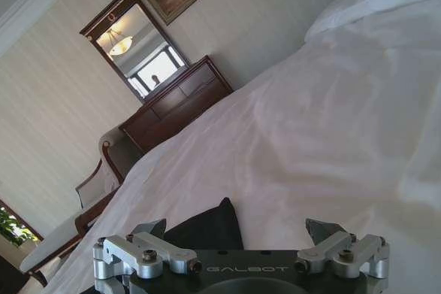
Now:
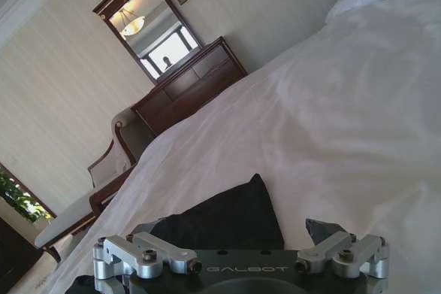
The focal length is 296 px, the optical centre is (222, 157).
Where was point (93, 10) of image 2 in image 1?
[80, 32]
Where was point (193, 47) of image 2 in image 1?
[181, 65]
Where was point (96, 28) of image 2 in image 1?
[83, 49]
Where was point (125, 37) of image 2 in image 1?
[112, 57]
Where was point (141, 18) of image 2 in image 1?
[129, 38]
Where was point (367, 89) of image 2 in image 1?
[332, 111]
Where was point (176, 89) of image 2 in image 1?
[163, 108]
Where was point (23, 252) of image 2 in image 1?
[8, 277]
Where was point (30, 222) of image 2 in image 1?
[16, 245]
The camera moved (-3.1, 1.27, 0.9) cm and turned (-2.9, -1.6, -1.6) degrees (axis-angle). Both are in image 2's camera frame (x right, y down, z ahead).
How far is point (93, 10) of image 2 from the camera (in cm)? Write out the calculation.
In image 1: (80, 32)
Lens distortion: small
With the camera's turn undone = (80, 32) rotated by (2.9, 1.6, 1.6) degrees = (91, 12)
Shift in x = 91 - 93 = -2 px, too small to triangulate
Depth by eye ~ 300.3 cm
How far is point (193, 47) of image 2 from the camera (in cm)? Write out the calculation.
In image 1: (181, 65)
Lens distortion: small
With the camera's turn undone = (181, 65) rotated by (2.9, 1.6, 1.6) degrees = (192, 48)
Shift in x = 192 - 193 = -1 px, too small to triangulate
Depth by eye ~ 316.8 cm
